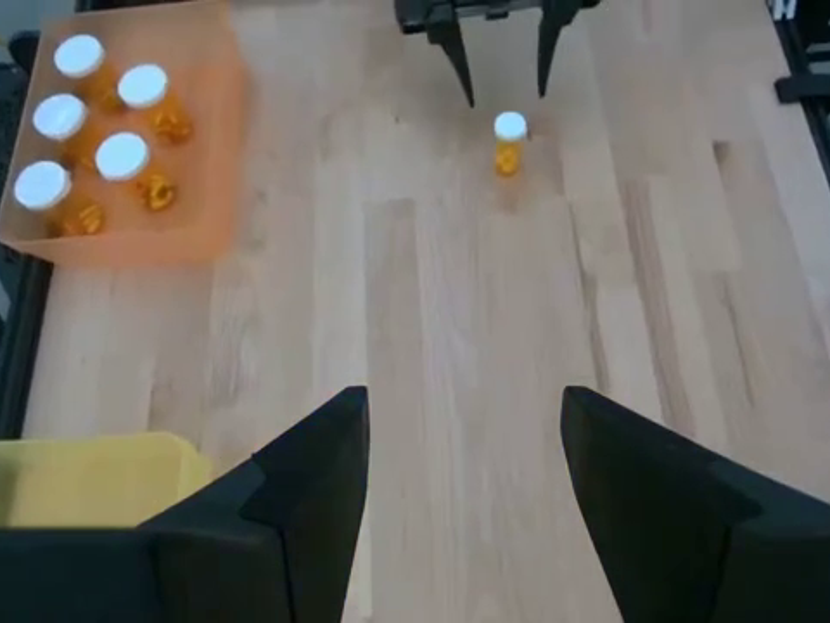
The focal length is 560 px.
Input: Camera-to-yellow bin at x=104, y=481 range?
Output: 0.454 m.
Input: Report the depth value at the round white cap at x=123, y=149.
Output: 0.484 m.
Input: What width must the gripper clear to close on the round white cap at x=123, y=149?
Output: 0.047 m.
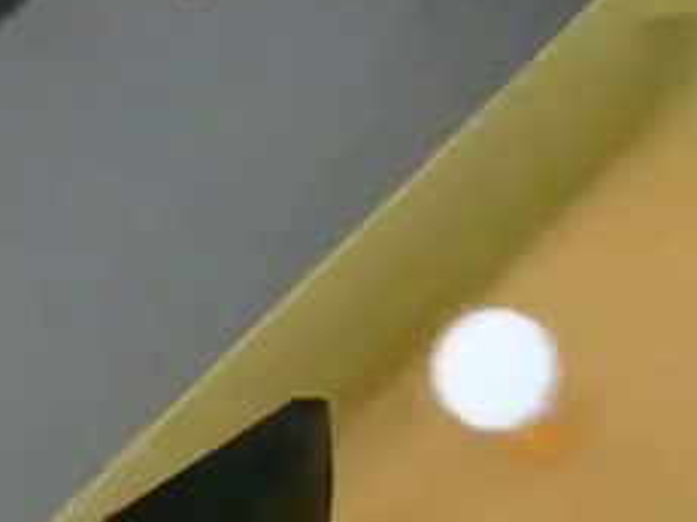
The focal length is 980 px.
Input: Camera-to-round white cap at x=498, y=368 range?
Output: 0.204 m.
